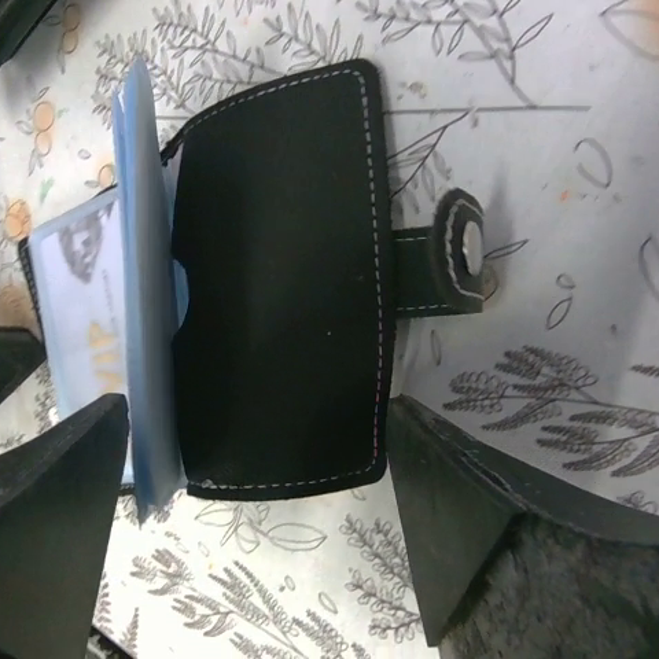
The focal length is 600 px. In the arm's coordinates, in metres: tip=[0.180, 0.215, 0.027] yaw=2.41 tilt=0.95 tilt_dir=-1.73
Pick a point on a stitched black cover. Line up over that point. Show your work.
Stitched black cover: at (284, 339)
Going straight down, the gripper lands at: (267, 405)
Error right in the image: about 0.004 m
Error up in the image: about 0.017 m
Image right, in the arm's axes = (cos(yaw), sin(yaw)) = (cos(2.41), sin(2.41)) = (-0.744, 0.668)
Image up, in the arm's axes = (-sin(yaw), cos(yaw)) = (-0.668, -0.744)
Move = error right * image right + error up * image up = 0.004 * (-0.744, 0.668) + 0.017 * (-0.668, -0.744) = (-0.014, -0.010) m
Goal = tip + move = (0.180, 0.215) + (-0.014, -0.010) = (0.166, 0.205) m
Distance to move = sqrt((-0.014)^2 + (-0.010)^2) = 0.017 m
Lined up before moving (within 0.02 m)? 0.017 < 0.02, so yes
